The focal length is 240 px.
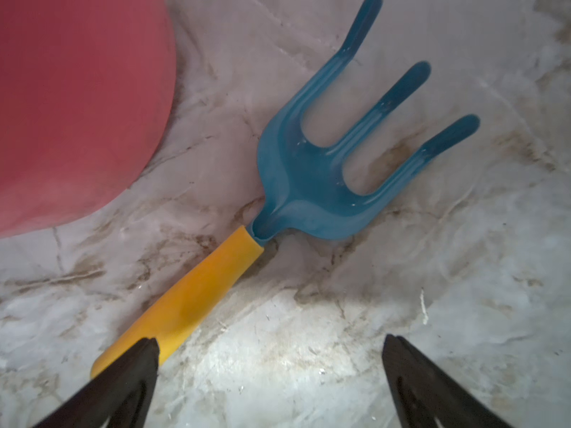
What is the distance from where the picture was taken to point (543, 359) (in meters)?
0.141

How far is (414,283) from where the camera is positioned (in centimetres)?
13.7

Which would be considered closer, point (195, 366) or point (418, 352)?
point (418, 352)

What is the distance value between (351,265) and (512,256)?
0.087 meters

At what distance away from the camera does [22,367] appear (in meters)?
0.132

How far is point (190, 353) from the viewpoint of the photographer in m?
0.134

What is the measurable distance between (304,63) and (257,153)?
0.054 meters

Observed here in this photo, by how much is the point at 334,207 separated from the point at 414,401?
0.253ft

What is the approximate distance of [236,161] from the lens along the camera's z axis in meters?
0.131

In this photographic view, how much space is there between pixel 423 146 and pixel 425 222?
1.51 inches

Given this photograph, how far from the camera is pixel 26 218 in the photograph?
8.8cm

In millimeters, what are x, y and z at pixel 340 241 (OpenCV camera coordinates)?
(30, 14, 135)

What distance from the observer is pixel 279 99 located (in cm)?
13.0

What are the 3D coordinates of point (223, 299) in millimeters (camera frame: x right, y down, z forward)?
(-35, 45, 134)

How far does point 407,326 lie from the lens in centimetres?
13.8

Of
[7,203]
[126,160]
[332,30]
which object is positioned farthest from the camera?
[332,30]

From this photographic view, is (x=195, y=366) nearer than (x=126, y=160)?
No
